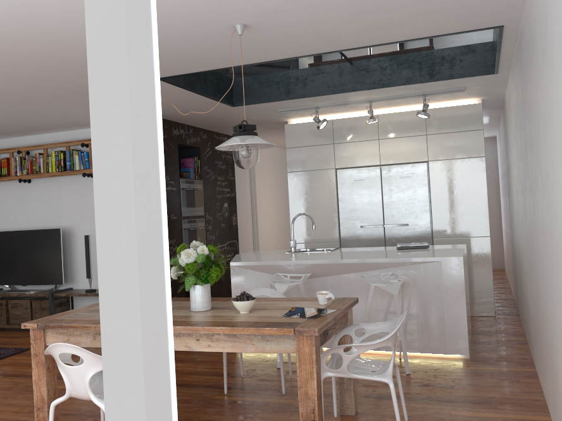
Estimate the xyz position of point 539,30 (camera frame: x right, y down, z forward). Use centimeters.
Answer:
(126, -88, 272)

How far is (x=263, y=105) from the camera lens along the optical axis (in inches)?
242

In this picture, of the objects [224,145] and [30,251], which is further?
[30,251]

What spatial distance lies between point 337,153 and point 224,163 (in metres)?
1.94

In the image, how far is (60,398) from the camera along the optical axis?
3.08m

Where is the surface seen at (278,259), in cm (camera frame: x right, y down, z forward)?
(-2, 46, 532)

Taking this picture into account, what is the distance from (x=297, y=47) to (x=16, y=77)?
225 centimetres

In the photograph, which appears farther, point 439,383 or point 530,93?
point 439,383

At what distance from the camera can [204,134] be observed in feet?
25.0

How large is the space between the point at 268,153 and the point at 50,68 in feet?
19.3

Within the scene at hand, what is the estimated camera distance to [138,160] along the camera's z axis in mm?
1017

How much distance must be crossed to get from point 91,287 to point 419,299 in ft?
13.9

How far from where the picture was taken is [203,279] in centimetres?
348

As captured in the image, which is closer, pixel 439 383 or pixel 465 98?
pixel 439 383

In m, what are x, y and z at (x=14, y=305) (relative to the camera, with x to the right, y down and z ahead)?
(-3.36, 1.19, 7.11)

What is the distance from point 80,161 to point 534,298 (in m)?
5.33

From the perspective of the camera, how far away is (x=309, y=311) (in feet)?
10.5

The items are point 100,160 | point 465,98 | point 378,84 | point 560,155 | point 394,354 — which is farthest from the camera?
point 465,98

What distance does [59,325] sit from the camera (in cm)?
337

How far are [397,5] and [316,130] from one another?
379 cm

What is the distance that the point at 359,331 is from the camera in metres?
5.04

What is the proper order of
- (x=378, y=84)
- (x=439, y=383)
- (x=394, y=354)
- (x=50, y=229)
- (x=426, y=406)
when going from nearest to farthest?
(x=394, y=354), (x=426, y=406), (x=439, y=383), (x=378, y=84), (x=50, y=229)

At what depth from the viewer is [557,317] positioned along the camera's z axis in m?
2.76
